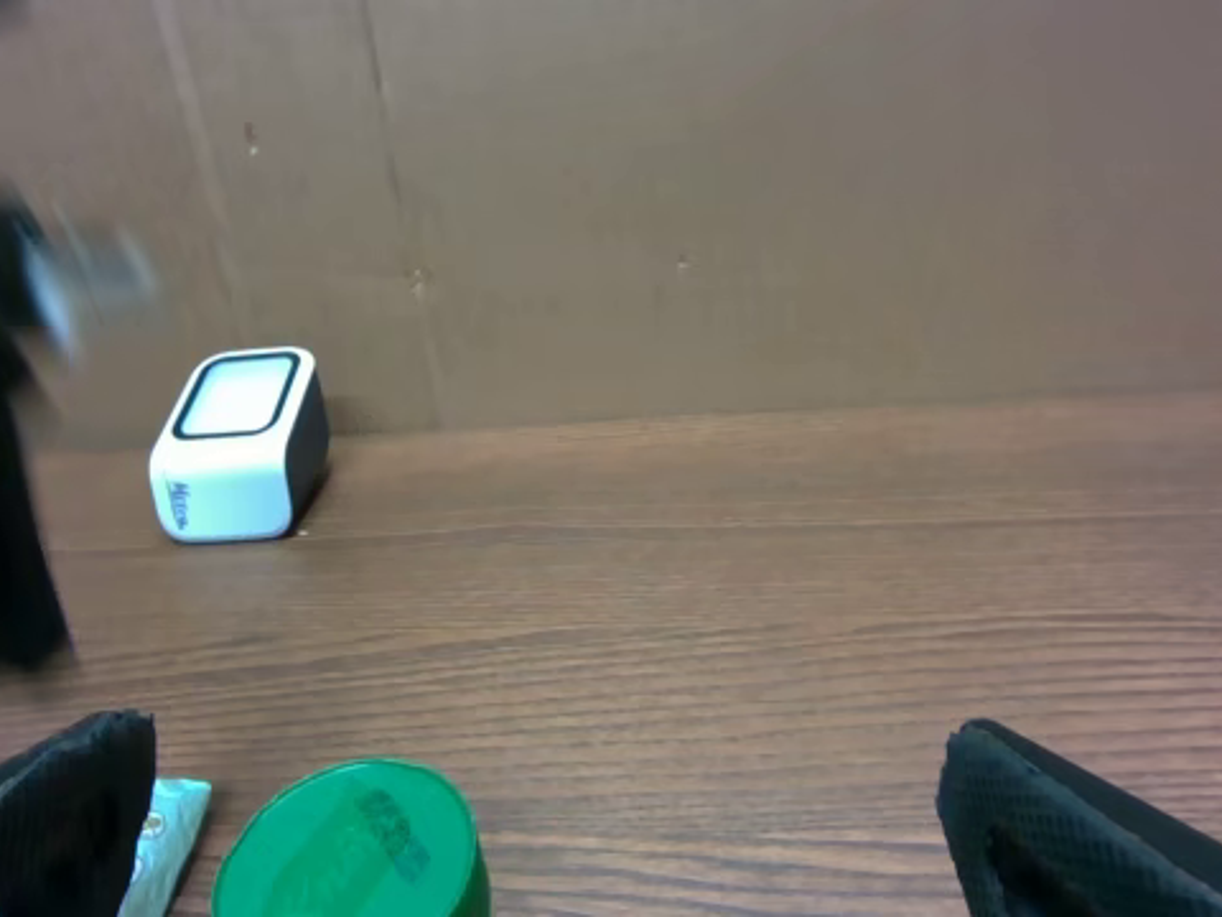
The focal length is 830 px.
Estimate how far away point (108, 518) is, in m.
0.575
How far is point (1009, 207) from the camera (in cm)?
53.9
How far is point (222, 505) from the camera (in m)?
0.511
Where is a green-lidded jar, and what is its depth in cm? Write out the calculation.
Position in the image: (357, 849)
Edges: (240, 838), (477, 838)
Size in pixels = 477 - 240 = 237 px
Physical size ≈ 6.2 cm
Depth = focal length · physical size / size in pixels = 830 · 6.2 / 237 = 21.7 cm
